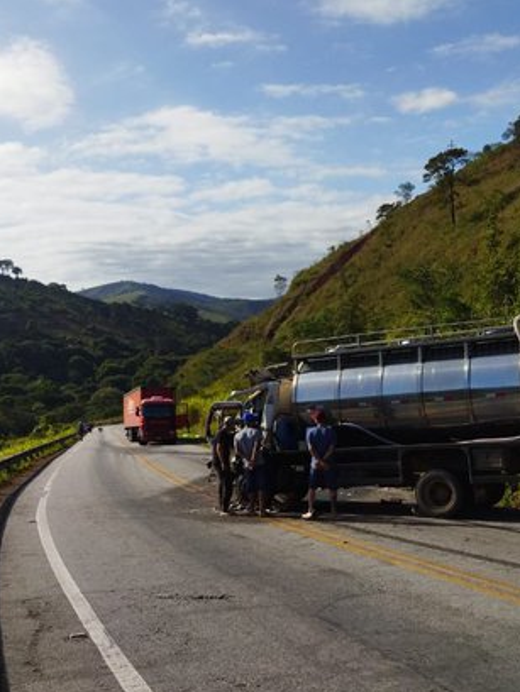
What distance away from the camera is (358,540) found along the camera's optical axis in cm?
1062

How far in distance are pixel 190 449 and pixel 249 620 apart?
3265 centimetres

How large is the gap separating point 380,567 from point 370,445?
5322 mm

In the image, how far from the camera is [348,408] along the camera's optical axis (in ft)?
46.5

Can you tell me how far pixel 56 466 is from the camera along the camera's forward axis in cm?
3131

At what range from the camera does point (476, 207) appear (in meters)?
68.6

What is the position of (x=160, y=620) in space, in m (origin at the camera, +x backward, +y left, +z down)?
(-6.90, 0.82, 2.24)

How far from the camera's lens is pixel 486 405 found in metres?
12.9

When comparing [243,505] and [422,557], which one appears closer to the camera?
[422,557]

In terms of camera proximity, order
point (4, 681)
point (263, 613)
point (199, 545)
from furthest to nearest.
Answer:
point (199, 545) > point (263, 613) > point (4, 681)

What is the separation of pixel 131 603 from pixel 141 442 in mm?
40359

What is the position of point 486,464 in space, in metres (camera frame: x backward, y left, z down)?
(-12.60, -3.37, 1.76)

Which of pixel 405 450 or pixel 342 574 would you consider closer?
pixel 342 574

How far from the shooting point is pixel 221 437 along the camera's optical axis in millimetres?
14744

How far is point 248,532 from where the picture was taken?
12009 mm

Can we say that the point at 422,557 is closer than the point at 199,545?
Yes

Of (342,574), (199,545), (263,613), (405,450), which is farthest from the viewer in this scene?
(405,450)

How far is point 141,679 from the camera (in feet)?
17.7

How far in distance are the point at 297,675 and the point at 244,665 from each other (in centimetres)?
43

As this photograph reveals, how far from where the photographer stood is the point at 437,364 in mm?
13400

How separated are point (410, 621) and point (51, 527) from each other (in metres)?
8.70

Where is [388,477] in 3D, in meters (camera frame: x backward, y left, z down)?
(-13.45, -2.04, 2.10)

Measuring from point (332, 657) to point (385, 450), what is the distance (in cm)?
805
